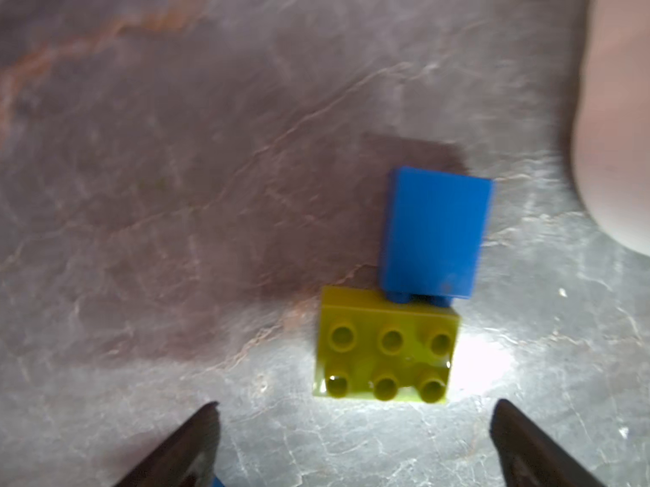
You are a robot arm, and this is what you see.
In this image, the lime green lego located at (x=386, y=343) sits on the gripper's right.
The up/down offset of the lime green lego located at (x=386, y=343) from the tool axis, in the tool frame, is 2.0 cm up.
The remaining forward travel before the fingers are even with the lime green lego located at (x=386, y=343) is 1.1 cm.
